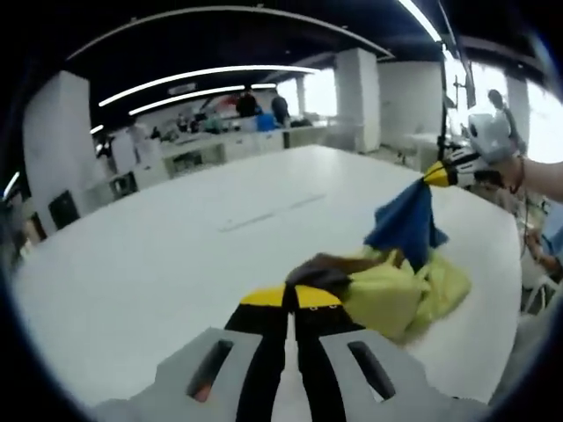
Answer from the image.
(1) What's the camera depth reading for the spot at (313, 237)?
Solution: 0.35 meters.
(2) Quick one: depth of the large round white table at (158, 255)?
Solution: 0.32 meters.
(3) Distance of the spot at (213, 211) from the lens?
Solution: 0.47 meters.
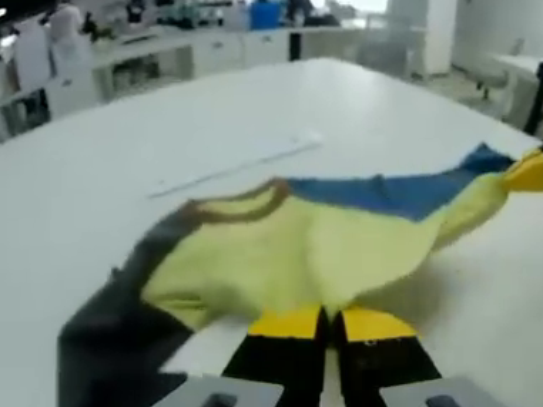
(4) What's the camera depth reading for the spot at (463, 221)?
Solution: 0.19 meters.
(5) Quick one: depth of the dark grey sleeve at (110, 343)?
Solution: 0.22 meters.
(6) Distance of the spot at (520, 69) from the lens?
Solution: 1.24 meters.
